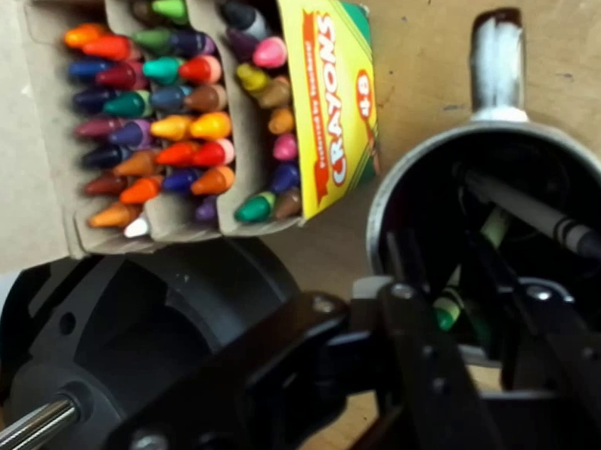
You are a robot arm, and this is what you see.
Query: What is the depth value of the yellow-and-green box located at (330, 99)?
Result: 7.6 inches
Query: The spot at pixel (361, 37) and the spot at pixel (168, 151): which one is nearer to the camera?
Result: the spot at pixel (168, 151)
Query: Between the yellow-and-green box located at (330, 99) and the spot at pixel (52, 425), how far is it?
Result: 6.7 inches
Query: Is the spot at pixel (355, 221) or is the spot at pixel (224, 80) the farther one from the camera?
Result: the spot at pixel (355, 221)
